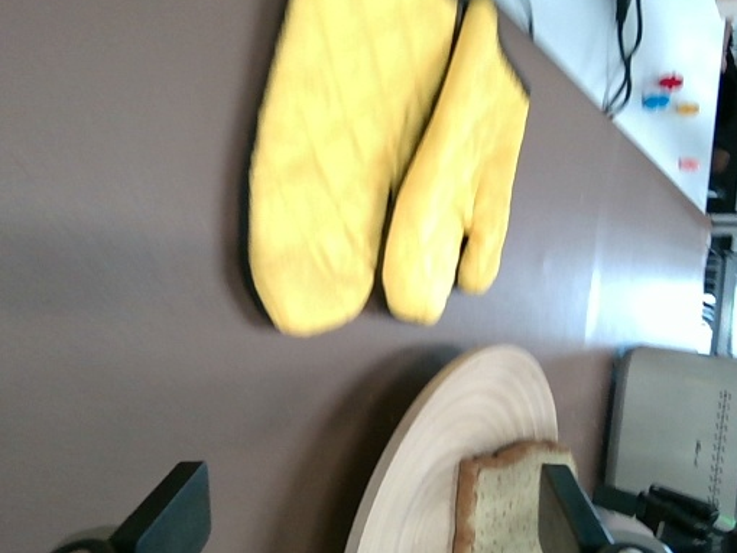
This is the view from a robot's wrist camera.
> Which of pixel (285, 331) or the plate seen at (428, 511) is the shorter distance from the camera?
pixel (285, 331)
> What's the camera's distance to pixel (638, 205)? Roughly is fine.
around 81 cm
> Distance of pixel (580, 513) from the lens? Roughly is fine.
around 12 cm
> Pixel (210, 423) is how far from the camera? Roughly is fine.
around 27 cm
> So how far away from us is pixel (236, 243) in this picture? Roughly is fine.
around 28 cm
